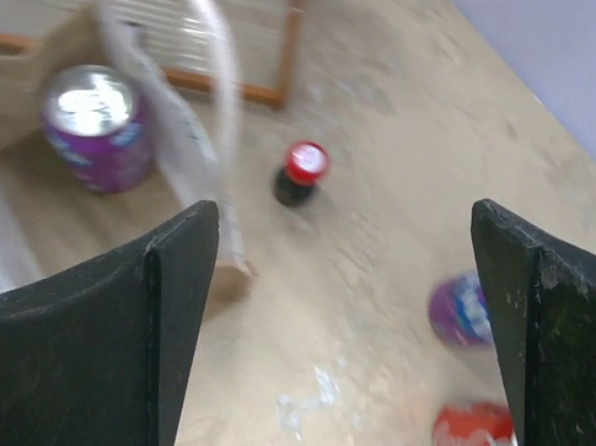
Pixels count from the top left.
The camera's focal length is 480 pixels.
The real width of the purple can seen at <96, 117> is roughly 6.9 centimeters.
